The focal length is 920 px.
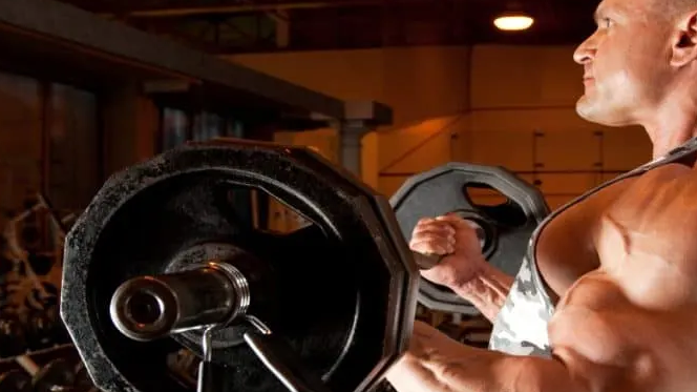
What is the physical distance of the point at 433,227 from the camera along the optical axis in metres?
1.28

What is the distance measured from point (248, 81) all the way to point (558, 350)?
511cm

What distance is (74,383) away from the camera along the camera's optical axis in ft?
11.1

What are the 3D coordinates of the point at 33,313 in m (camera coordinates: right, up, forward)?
(-1.52, -0.57, 4.55)

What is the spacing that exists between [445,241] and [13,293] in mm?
5144

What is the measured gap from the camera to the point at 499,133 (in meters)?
10.2

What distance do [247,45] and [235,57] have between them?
228 mm

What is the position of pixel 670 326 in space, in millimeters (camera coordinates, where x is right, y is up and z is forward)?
(235, -95, 663)

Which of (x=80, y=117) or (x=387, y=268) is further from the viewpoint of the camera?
(x=80, y=117)

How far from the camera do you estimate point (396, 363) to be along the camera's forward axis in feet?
2.36

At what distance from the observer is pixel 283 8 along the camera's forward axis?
855 centimetres

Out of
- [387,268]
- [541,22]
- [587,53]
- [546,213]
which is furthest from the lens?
[541,22]

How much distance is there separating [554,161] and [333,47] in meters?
2.78

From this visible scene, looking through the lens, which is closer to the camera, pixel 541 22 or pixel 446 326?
pixel 446 326

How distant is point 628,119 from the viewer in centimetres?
101

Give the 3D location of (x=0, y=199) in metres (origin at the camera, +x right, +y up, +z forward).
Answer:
(-2.46, -0.03, 6.68)

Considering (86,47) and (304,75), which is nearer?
(86,47)

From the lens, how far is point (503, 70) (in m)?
10.4

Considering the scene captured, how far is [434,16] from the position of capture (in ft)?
29.5

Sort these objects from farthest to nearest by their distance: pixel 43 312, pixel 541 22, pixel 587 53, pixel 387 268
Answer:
pixel 541 22 → pixel 43 312 → pixel 587 53 → pixel 387 268

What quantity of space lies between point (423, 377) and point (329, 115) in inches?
243

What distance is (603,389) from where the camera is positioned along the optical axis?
654 mm

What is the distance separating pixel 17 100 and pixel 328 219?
667 centimetres
